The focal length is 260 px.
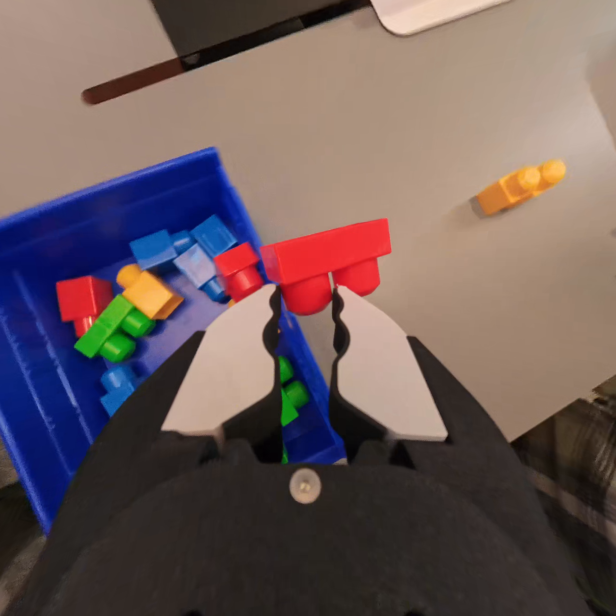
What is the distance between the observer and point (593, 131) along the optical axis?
36.1 cm

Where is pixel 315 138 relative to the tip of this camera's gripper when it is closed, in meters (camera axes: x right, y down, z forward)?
(0.010, -0.200, 0.175)

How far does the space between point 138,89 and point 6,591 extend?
54.8cm

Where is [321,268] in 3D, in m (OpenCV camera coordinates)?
(0.007, -0.020, 0.129)

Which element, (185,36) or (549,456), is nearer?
(185,36)

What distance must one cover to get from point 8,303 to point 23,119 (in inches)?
8.88

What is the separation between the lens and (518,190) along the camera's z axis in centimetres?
29.1

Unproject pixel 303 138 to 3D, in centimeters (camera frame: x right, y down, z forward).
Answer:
(-0.6, -20.8, 31.7)

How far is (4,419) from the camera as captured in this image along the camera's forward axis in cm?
17.8

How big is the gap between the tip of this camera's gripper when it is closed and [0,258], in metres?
0.25

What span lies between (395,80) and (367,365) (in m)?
0.41

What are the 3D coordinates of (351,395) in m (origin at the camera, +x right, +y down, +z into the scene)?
(0.012, 0.024, 0.072)

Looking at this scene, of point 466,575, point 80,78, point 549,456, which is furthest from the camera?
point 549,456

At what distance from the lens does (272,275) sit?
0.14 meters

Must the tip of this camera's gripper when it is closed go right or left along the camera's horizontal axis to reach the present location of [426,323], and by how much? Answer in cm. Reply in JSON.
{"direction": "right", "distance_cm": 14.8}

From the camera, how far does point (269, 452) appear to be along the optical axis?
0.865ft

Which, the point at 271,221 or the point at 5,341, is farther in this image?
the point at 271,221

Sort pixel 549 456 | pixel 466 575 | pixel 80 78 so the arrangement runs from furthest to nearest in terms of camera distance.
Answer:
pixel 549 456, pixel 80 78, pixel 466 575

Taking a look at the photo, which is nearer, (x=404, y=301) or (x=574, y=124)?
(x=404, y=301)

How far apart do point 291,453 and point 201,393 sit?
0.24m

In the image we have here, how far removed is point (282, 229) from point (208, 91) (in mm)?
185

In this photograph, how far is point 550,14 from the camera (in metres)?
0.36

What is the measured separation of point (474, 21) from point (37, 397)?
0.65 m

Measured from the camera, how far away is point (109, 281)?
27.9 centimetres

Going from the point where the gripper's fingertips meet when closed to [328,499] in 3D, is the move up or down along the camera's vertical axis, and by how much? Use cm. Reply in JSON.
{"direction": "down", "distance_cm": 4.5}

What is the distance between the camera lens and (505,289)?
1.094ft

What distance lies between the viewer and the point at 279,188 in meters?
0.31
